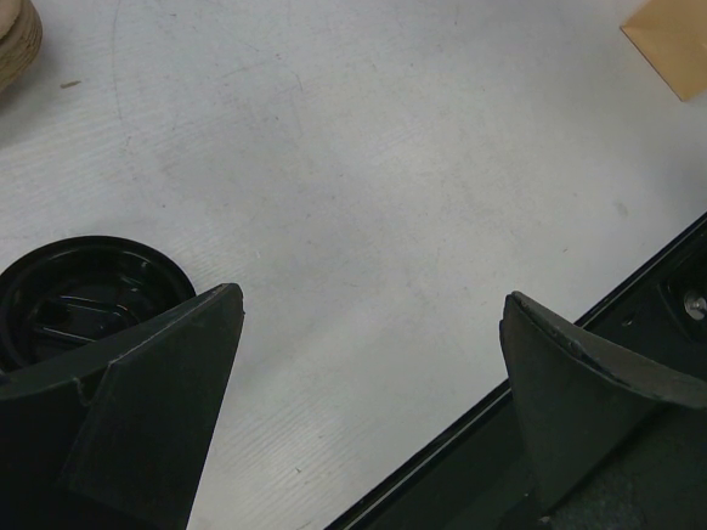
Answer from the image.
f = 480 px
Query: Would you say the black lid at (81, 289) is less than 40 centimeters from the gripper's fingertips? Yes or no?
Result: Yes
